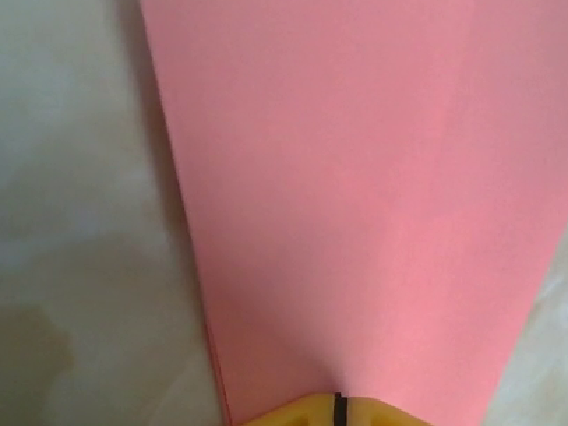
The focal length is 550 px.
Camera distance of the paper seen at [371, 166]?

8.6cm

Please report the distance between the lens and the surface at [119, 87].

6.5cm

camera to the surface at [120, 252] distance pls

6.9cm

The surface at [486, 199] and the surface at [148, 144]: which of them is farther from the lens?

the surface at [486, 199]

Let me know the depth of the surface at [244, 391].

8.2cm

